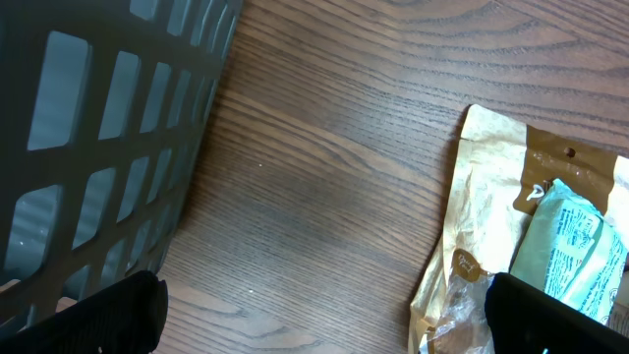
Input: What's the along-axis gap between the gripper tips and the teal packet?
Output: 8.0 cm more.
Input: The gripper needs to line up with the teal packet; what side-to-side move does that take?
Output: Approximately 15.6 cm right.
